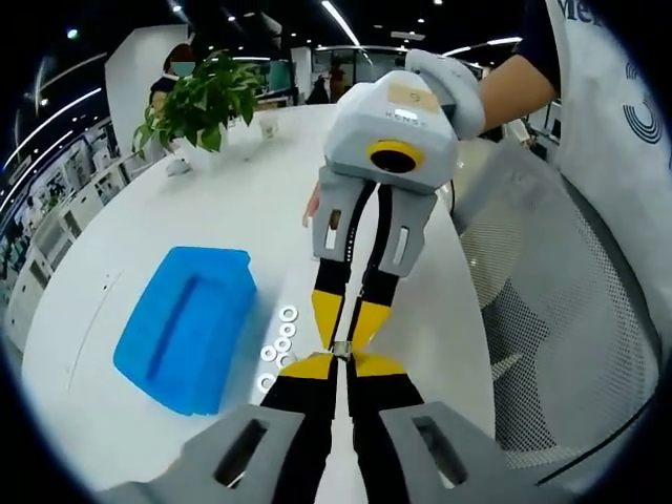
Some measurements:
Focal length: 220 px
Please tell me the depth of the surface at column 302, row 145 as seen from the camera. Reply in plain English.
Around 24.1 inches.
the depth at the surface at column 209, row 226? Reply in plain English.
13.3 inches from the camera.
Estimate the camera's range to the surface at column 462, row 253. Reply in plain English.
It's roughly 10.7 inches from the lens.
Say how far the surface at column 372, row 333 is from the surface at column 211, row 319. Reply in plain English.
They're about 7.0 inches apart.
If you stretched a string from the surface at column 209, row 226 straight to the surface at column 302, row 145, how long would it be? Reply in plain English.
That's roughly 16.1 inches.
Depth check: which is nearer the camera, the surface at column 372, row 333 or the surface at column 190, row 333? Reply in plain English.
The surface at column 372, row 333.
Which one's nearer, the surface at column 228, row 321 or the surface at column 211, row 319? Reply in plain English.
The nearer one is the surface at column 228, row 321.
